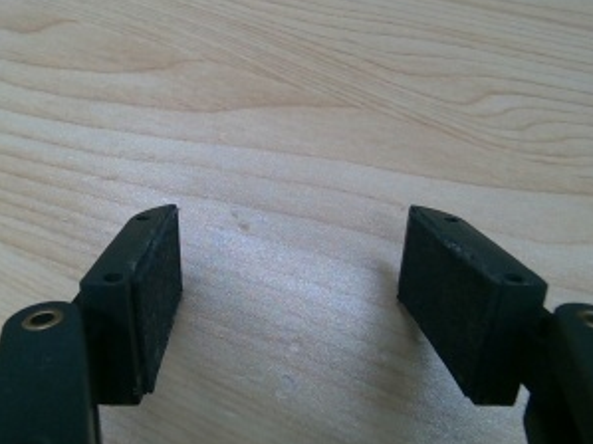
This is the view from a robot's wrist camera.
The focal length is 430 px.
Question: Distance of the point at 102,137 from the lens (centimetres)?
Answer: In camera coordinates, the point at 102,137 has a depth of 13 cm.

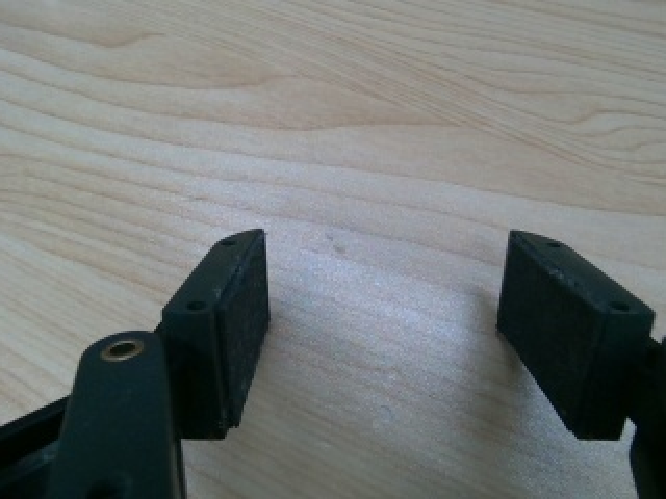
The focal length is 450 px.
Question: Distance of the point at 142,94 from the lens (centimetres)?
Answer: In camera coordinates, the point at 142,94 has a depth of 15 cm.

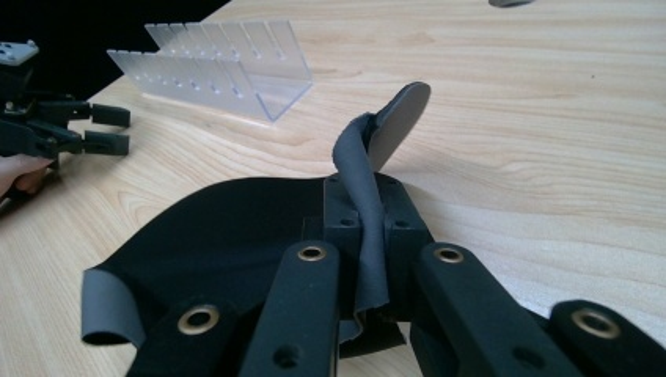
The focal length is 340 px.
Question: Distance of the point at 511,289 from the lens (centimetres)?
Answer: In camera coordinates, the point at 511,289 has a depth of 16 cm.

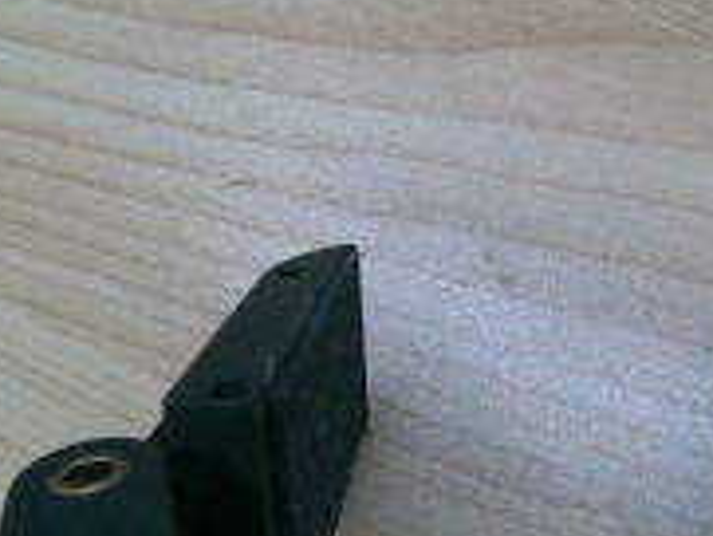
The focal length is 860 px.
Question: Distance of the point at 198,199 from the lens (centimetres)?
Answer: In camera coordinates, the point at 198,199 has a depth of 13 cm.

